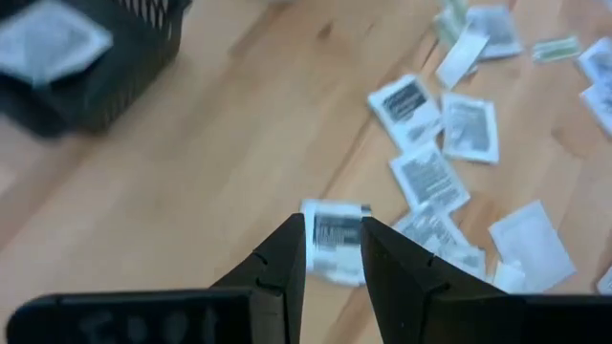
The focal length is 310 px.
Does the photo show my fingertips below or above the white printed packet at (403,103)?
below
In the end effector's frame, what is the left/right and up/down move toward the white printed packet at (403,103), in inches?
2.6 right; 0.9 up
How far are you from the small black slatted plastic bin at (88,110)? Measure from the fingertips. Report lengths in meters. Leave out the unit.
0.143
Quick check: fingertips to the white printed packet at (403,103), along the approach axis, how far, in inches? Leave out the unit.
6.2
